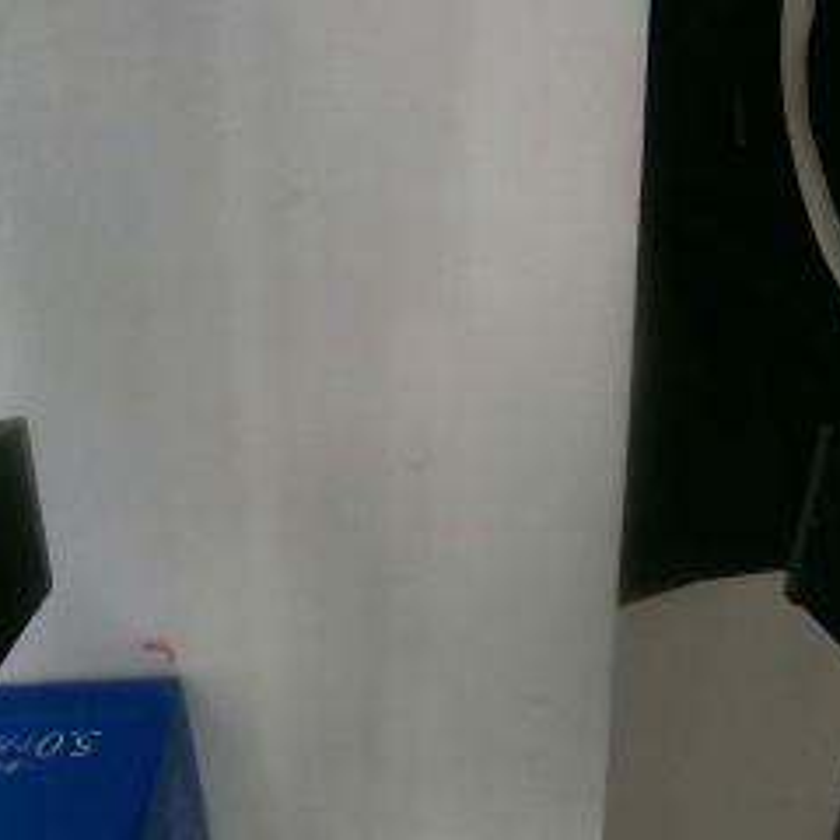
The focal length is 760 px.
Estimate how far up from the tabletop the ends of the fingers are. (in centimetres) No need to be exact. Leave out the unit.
10
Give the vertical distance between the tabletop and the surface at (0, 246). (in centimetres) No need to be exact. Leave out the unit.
0
